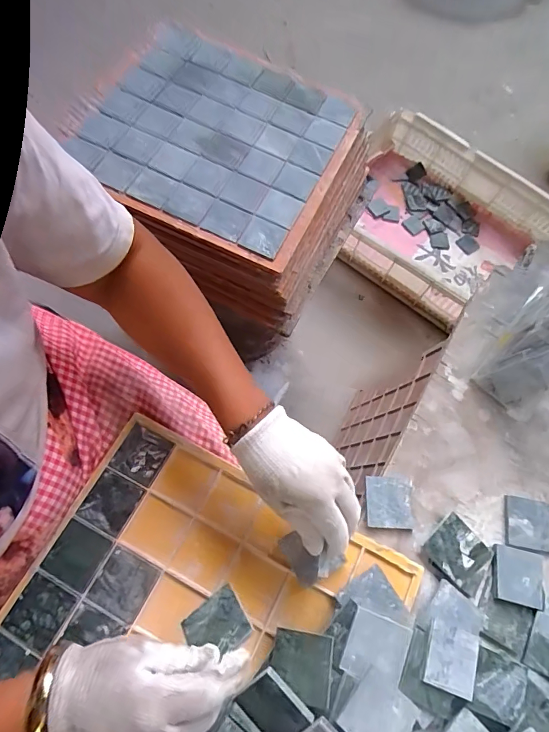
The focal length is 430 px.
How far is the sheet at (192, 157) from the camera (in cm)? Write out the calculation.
Endpoints: (110, 89), (314, 189)
True size ≈ 29.1 cm
Size in the image = sqrt((314 - 110)^2 + (189 - 89)^2) = 227 px
Depth = focal length * true size / size in the image = 430 * 29.1 / 227 = 55.1 cm
